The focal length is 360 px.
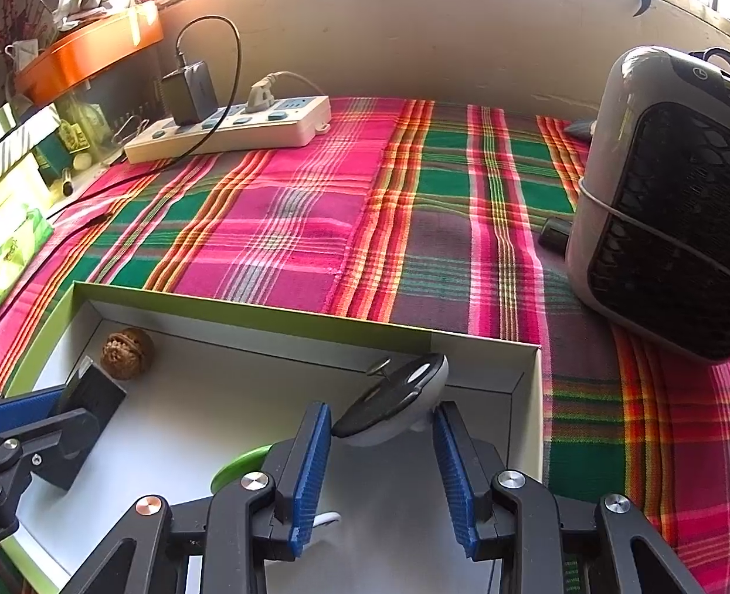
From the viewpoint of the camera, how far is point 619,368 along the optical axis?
0.135 meters

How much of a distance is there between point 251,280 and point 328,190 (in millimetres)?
92

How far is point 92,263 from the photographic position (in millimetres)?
231

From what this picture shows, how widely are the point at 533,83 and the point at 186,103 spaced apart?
400 mm

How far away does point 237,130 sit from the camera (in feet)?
0.986

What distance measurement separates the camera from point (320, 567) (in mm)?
98

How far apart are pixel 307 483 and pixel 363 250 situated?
14.1cm

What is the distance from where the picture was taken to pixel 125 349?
0.141 m

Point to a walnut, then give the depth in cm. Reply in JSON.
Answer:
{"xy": [128, 352], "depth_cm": 14.1}

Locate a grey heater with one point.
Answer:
(698, 203)

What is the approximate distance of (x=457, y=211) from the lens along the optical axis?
0.711 ft

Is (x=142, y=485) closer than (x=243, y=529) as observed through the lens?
No

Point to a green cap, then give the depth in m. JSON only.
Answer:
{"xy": [240, 464], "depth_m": 0.101}

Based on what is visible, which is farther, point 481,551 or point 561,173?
point 561,173

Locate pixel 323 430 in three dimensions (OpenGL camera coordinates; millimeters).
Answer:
(-13, -40, -102)

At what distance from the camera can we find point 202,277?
0.198 metres

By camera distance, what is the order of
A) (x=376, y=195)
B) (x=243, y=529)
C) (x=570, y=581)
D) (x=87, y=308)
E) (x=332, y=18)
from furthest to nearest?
1. (x=332, y=18)
2. (x=376, y=195)
3. (x=87, y=308)
4. (x=570, y=581)
5. (x=243, y=529)

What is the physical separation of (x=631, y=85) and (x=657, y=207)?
0.047 metres

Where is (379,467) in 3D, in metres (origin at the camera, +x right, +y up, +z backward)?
(0.005, -0.062, -0.121)

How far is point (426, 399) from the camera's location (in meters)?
0.100
